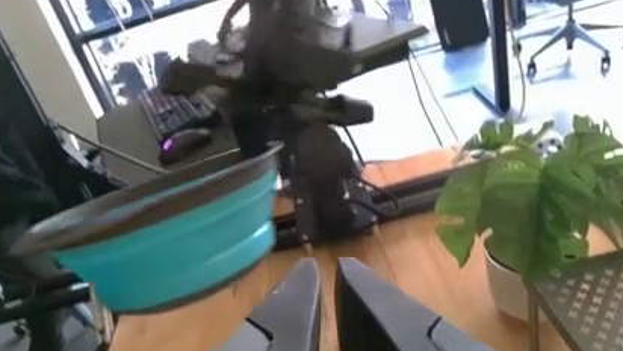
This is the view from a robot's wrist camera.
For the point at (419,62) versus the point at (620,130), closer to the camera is the point at (620,130).
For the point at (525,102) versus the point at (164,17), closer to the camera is the point at (525,102).
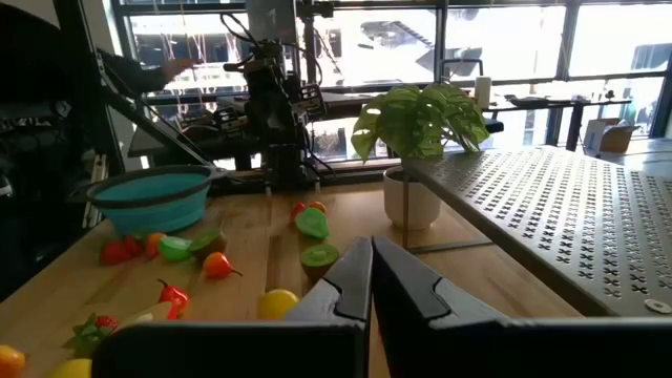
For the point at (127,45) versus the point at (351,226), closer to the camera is the point at (351,226).
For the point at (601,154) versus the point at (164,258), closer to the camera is the point at (164,258).
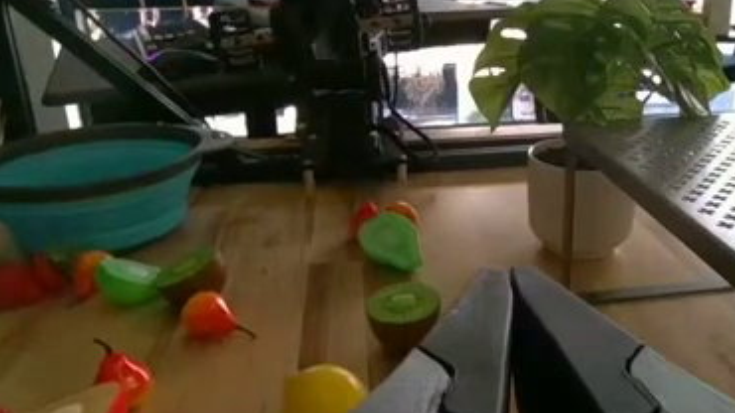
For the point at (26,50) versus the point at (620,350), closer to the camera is the point at (620,350).
